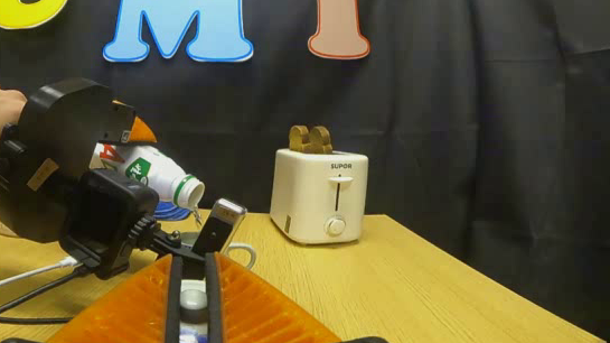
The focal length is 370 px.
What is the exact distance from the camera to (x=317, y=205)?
21.92 inches

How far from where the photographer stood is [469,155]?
0.83m

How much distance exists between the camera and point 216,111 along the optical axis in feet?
2.46

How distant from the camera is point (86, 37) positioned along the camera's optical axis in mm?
651

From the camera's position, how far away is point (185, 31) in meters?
0.70

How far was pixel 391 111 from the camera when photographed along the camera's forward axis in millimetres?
817

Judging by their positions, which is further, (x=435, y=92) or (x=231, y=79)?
(x=435, y=92)

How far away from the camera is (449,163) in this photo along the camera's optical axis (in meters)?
0.83

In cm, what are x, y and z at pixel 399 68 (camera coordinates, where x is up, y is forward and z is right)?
(25.7, 80.5, 23.7)

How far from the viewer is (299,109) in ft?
2.57

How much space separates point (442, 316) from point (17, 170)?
15.64 inches

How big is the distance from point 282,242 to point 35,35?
30.77 inches

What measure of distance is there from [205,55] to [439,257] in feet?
2.11

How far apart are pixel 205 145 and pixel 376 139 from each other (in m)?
0.39

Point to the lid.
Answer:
(193, 303)

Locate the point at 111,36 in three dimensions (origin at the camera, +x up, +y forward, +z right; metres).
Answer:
(0.345, 0.665, -0.429)

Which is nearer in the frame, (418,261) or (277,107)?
(418,261)

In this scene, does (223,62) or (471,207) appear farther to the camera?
(471,207)
